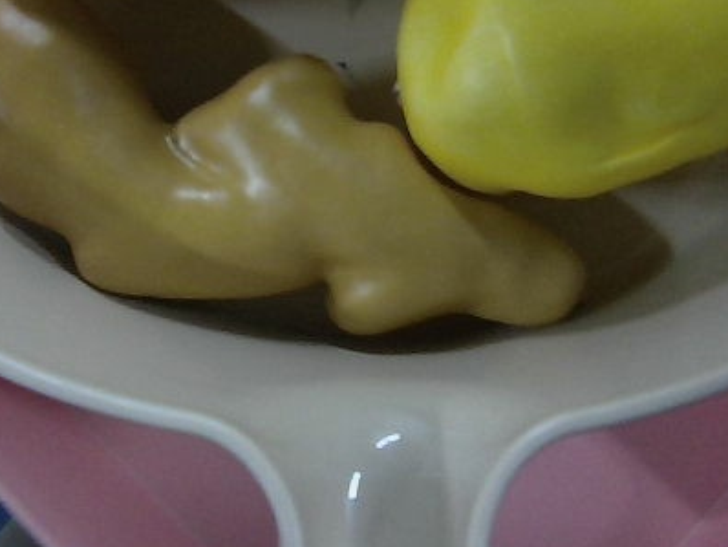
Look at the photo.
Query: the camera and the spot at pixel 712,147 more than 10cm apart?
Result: Yes
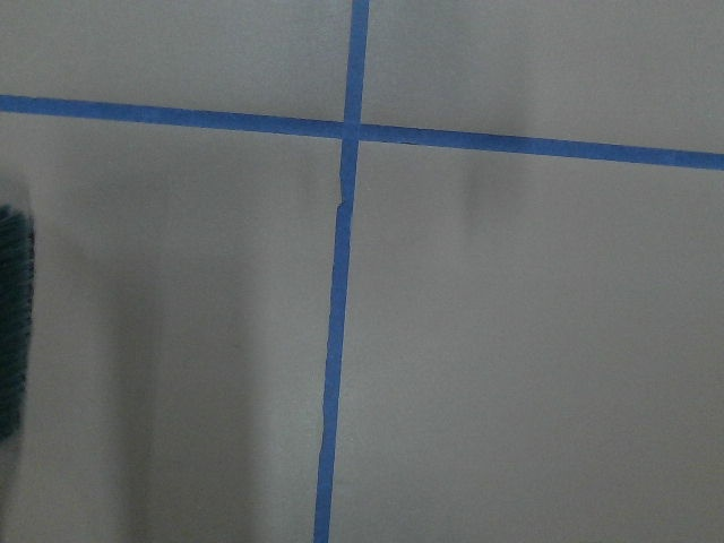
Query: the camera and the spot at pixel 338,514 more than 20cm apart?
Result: Yes
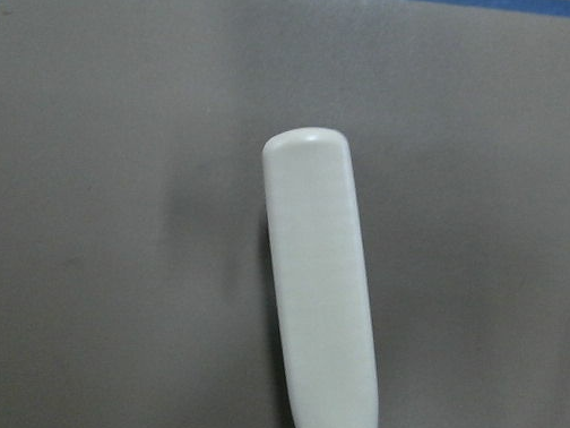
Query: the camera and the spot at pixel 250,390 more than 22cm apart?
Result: Yes
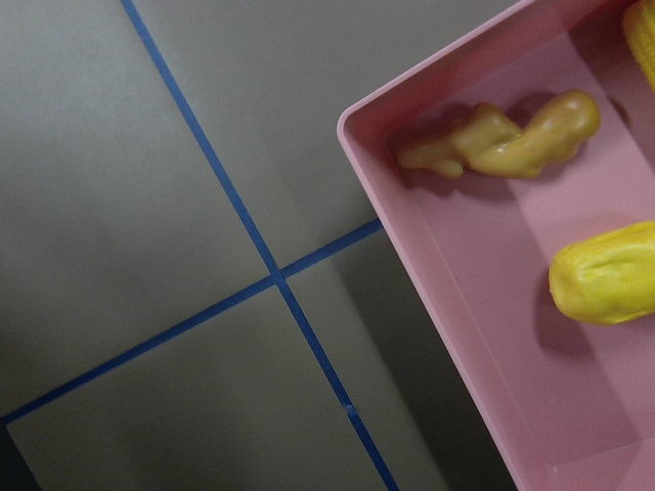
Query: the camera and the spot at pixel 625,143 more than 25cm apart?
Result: Yes
